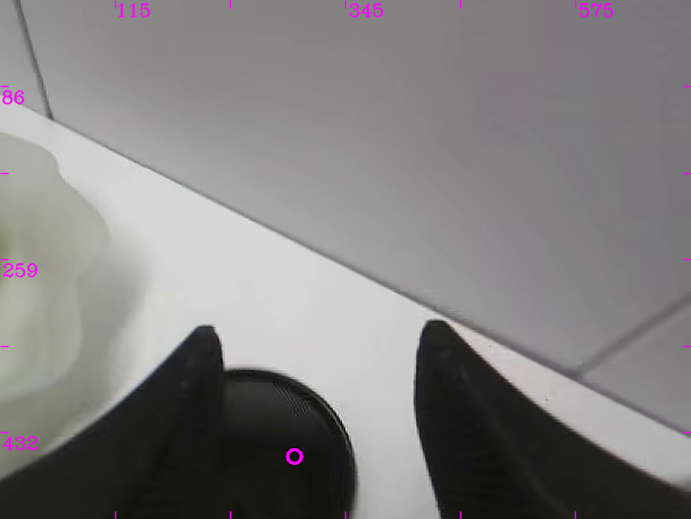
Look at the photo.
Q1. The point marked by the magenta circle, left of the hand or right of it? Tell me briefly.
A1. Left, I think.

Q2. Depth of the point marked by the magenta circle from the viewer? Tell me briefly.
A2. 0.268m.

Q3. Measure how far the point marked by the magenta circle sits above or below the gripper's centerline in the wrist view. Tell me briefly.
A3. Go 0.127m down.

